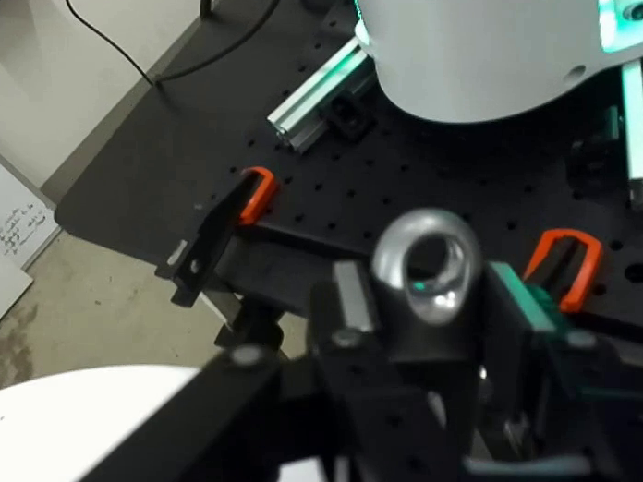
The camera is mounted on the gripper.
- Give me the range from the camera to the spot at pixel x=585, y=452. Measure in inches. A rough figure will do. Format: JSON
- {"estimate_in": 4}
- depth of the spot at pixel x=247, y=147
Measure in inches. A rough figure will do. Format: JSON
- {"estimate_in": 19}
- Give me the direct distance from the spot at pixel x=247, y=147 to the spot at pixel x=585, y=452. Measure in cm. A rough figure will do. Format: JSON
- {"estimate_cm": 41}
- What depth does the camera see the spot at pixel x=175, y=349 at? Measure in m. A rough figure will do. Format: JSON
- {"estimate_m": 1.44}
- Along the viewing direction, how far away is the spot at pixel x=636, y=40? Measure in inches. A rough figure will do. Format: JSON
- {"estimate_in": 14}
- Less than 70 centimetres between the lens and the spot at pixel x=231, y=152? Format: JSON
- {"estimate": true}
